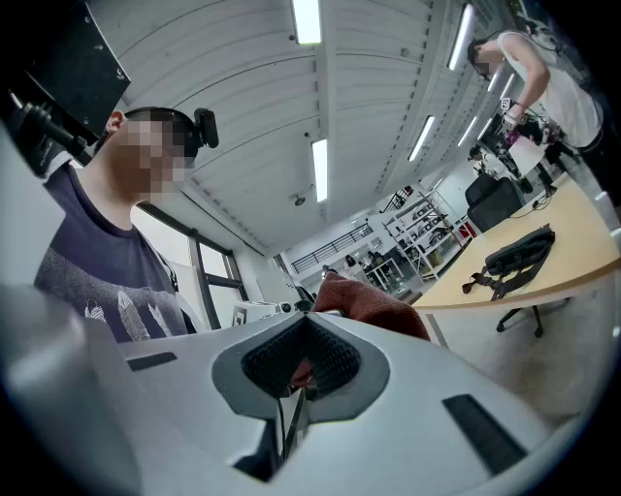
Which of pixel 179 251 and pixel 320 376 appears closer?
pixel 320 376

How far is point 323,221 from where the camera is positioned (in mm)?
4051

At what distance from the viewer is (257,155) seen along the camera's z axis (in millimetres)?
1718

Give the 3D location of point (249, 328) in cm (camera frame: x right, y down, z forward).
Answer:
(-3.4, 5.0, 7.5)

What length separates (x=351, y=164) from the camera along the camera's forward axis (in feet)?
8.751

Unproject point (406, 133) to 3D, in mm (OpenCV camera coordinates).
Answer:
(2005, -2268, 2247)

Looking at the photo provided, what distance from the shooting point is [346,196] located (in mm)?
3600

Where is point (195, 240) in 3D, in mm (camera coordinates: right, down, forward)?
(-1543, -41, 1728)

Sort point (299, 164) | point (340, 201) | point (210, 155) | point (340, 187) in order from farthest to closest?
point (340, 201), point (340, 187), point (299, 164), point (210, 155)

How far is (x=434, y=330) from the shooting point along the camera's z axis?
641 millimetres

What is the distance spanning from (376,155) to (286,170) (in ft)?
6.785

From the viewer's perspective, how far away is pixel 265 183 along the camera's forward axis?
219.1 cm

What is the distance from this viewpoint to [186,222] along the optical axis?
167.3cm

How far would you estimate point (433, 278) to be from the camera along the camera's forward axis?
2.881m

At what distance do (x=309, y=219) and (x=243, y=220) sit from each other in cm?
166.7

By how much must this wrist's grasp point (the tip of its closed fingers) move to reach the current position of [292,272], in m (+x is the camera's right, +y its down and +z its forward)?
(-0.459, 0.817, 4.221)

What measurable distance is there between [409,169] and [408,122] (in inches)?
73.17

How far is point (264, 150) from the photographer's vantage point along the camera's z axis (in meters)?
1.705

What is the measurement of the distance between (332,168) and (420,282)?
3.579 meters

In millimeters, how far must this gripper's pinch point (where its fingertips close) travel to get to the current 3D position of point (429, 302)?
958

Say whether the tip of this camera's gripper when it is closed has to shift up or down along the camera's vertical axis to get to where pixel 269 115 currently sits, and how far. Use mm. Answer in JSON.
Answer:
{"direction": "up", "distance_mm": 1524}

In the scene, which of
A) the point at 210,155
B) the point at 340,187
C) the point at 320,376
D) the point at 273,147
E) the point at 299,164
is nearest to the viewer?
the point at 320,376

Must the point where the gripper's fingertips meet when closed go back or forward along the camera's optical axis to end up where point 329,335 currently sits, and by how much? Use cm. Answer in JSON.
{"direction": "back", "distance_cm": 2.8}

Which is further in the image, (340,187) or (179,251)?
(340,187)

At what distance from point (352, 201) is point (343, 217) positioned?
21.17 inches

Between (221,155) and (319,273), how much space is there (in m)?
3.717

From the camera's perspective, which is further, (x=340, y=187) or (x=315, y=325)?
(x=340, y=187)
